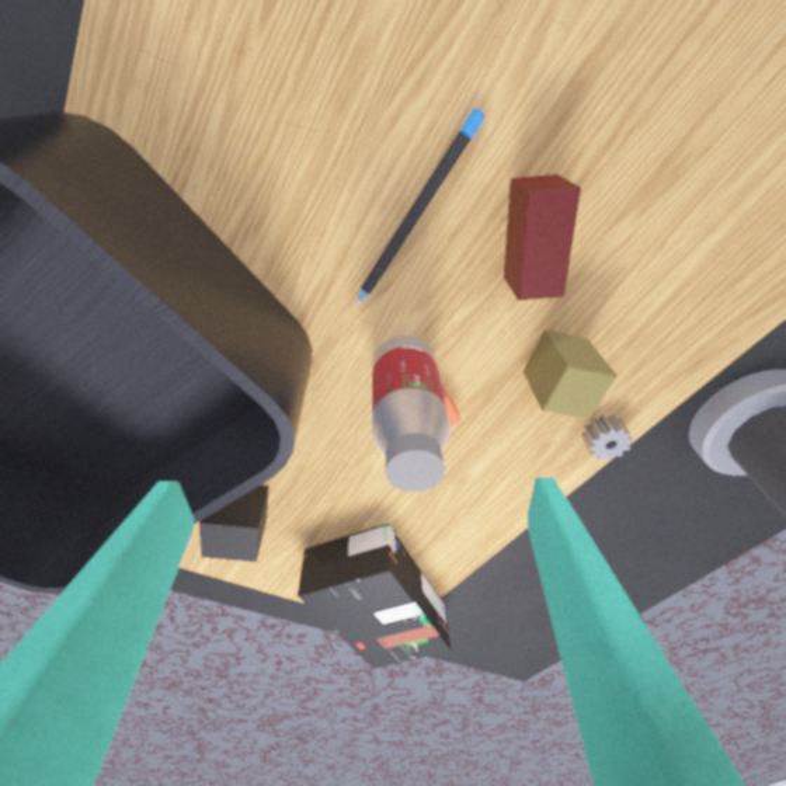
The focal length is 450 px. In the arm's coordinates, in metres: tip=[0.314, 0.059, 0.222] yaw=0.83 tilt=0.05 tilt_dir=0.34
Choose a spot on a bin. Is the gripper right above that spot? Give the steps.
Bin: pixel (114, 360)
Spot straight below the gripper: (367, 233)
Gap right in the picture ~ -0.173 m
Gap up in the picture ~ -0.075 m
Picture right, in the arm's axes = (cos(yaw), sin(yaw)) = (cos(0.83), sin(0.83)) = (0.675, 0.738)
Picture up, in the arm's axes = (-sin(yaw), cos(yaw)) = (-0.738, 0.675)
Move = gap right * picture right + gap up * picture up = -0.173 * (0.675, 0.738) + (-0.075) * (-0.738, 0.675) = (-0.061, -0.178) m
New position = tip + move = (0.314, 0.059) + (-0.061, -0.178) = (0.253, -0.119) m
Distance to move = sqrt((-0.061)**2 + (-0.178)**2) = 0.188 m
Lined up (within 0.02 m)? 0.188 >= 0.02, so no
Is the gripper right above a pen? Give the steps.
Pen: pixel (423, 201)
Spot straight below the gripper: (367, 233)
Gap right in the picture ~ 0.031 m
Gap up in the picture ~ 0.018 m
Picture right, in the arm's axes = (cos(yaw), sin(yaw)) = (cos(0.83), sin(0.83)) = (0.675, 0.738)
Picture up, in the arm's axes = (-sin(yaw), cos(yaw)) = (-0.738, 0.675)
Move = gap right * picture right + gap up * picture up = 0.031 * (0.675, 0.738) + 0.018 * (-0.738, 0.675) = (0.008, 0.035) m
New position = tip + move = (0.314, 0.059) + (0.008, 0.035) = (0.322, 0.094) m
Distance to move = sqrt(0.008**2 + 0.035**2) = 0.036 m
Lined up (within 0.02 m)? 0.036 >= 0.02, so no
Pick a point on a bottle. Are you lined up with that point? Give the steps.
Bottle: pixel (409, 413)
Spot straight below the gripper: (367, 233)
Gap right in the picture ~ 0.018 m
Gap up in the picture ~ -0.070 m
Picture right, in the arm's axes = (cos(yaw), sin(yaw)) = (cos(0.83), sin(0.83)) = (0.675, 0.738)
Picture up, in the arm's axes = (-sin(yaw), cos(yaw)) = (-0.738, 0.675)
Move = gap right * picture right + gap up * picture up = 0.018 * (0.675, 0.738) + (-0.070) * (-0.738, 0.675) = (0.064, -0.034) m
New position = tip + move = (0.314, 0.059) + (0.064, -0.034) = (0.378, 0.025) m
Distance to move = sqrt(0.064**2 + (-0.034)**2) = 0.072 m
Lined up (within 0.02 m)? 0.072 >= 0.02, so no
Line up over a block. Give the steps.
Block: pixel (539, 235)
Spot straight below the gripper: (367, 233)
Gap right in the picture ~ 0.087 m
Gap up in the picture ~ 0.007 m
Picture right, in the arm's axes = (cos(yaw), sin(yaw)) = (cos(0.83), sin(0.83)) = (0.675, 0.738)
Picture up, in the arm's axes = (-sin(yaw), cos(yaw)) = (-0.738, 0.675)
Move = gap right * picture right + gap up * picture up = 0.087 * (0.675, 0.738) + 0.007 * (-0.738, 0.675) = (0.054, 0.069) m
New position = tip + move = (0.314, 0.059) + (0.054, 0.069) = (0.368, 0.128) m
Distance to move = sqrt(0.054**2 + 0.069**2) = 0.088 m
Lined up before the move (within 0.02 m)? 0.088 >= 0.02, so no
